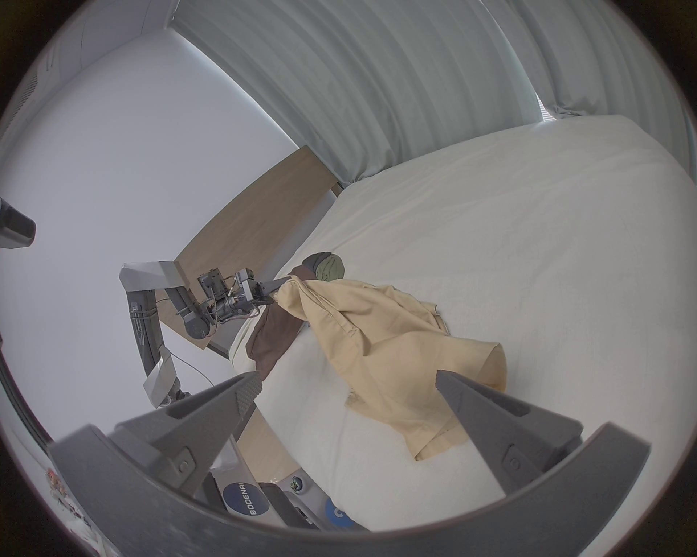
Q1. If you measured from the camera, would the spot at pixel 281,315 or the spot at pixel 379,184 be closer?
A1. The spot at pixel 281,315, by the look of it.

Q2. Please report the distance between the lens and the spot at pixel 412,284. (in centimetres)
A2. Close to 42.2 cm.

Q3. Estimate the distance between the camera and the spot at pixel 358,232. (in centimetres)
A3. 75.5 cm from the camera.

